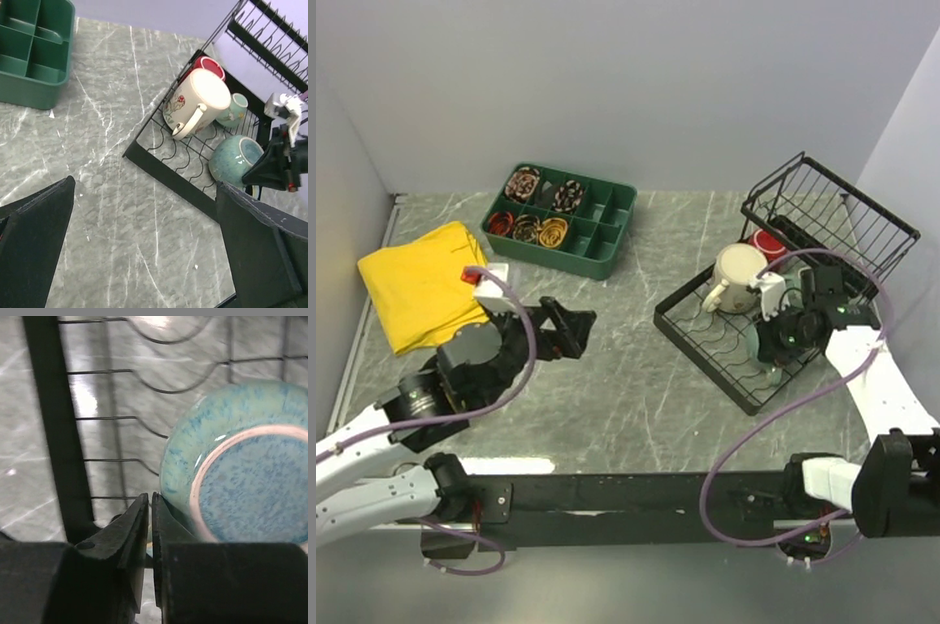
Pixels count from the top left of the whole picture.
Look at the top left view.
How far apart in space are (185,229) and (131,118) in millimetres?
257

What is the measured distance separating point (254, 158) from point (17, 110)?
45.1 centimetres

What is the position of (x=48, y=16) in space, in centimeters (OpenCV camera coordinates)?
(-22.1, -28.8, 52.2)

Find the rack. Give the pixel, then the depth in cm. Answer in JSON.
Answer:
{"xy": [161, 176], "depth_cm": 46.2}

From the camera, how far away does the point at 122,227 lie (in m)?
0.426

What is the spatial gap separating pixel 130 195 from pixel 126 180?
3.2 centimetres

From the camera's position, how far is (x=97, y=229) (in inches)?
15.97

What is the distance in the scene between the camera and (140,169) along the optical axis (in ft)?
1.635

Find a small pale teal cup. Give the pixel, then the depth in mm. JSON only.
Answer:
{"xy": [235, 109], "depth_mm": 617}

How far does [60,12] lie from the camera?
51.3 centimetres

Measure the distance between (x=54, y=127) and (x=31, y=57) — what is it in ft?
0.444

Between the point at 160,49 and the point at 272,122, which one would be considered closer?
the point at 160,49

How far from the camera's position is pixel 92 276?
371 millimetres

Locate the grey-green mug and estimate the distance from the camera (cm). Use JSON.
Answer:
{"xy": [232, 157], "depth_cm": 48.9}

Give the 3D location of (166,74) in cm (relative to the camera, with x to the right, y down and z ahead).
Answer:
(3.4, -21.3, 67.6)

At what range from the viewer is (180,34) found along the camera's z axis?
2.642ft

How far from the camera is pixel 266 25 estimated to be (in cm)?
61.0

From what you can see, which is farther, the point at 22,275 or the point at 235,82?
the point at 235,82

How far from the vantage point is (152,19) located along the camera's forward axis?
71.9 centimetres
